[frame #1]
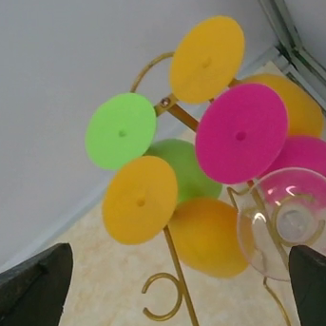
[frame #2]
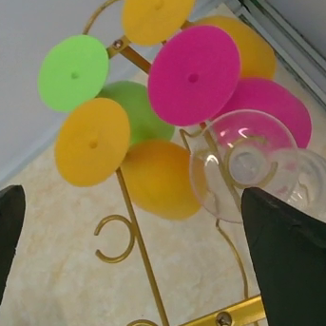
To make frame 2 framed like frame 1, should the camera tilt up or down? up
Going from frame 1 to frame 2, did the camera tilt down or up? down
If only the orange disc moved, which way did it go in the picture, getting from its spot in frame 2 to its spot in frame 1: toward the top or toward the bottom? toward the bottom
